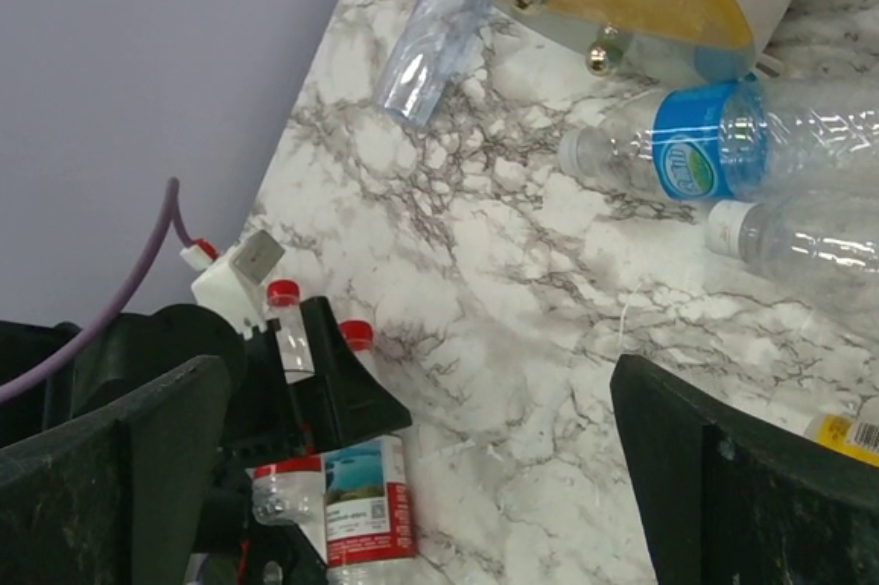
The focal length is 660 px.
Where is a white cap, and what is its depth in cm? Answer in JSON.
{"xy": [729, 211], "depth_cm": 34.5}
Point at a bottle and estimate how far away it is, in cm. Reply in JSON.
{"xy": [367, 491], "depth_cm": 48.3}
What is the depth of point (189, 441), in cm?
12.7
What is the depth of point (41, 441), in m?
0.09
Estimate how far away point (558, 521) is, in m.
0.42
